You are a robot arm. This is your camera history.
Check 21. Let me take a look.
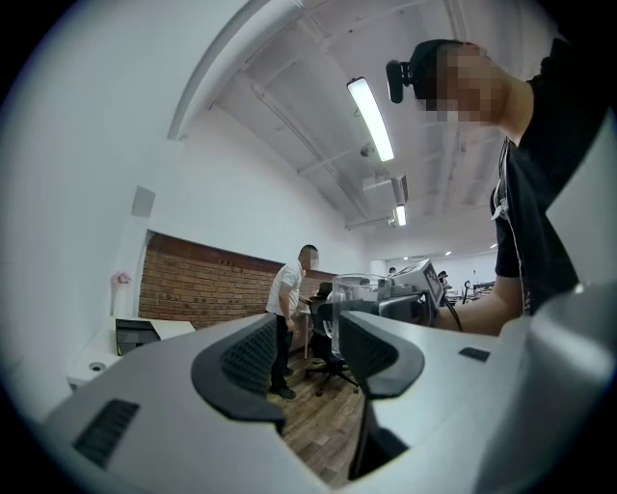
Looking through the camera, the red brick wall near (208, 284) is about 1.17 meters away.
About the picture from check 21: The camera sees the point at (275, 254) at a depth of 1.74 meters.
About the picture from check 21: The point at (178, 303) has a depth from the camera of 0.93 meters.
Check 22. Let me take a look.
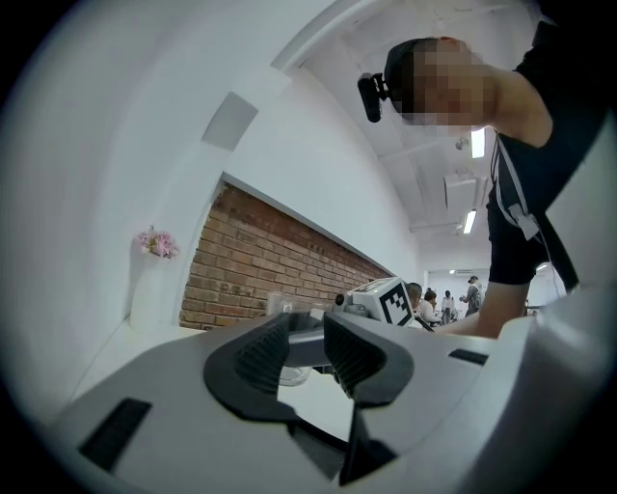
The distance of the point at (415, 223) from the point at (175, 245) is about 4.06 meters.
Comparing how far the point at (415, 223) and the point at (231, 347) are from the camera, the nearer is the point at (231, 347).
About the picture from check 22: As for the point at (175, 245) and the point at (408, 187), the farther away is the point at (408, 187).
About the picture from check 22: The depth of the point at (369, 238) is 1.43 meters.
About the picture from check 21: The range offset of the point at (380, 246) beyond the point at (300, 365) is 2.54 meters.
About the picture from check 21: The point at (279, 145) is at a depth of 1.80 meters.
